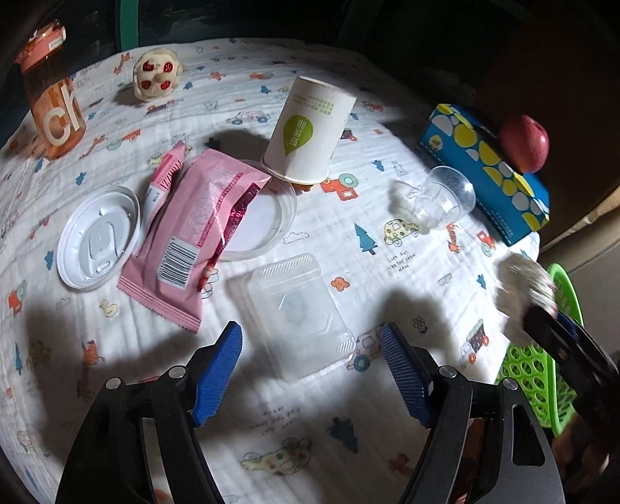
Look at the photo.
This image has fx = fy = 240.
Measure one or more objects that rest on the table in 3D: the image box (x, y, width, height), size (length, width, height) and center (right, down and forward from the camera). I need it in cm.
pink snack package: [118, 149, 152, 184]; [11.5, 7.5, 4.9]; [-8.7, -1.6, 14.7] cm

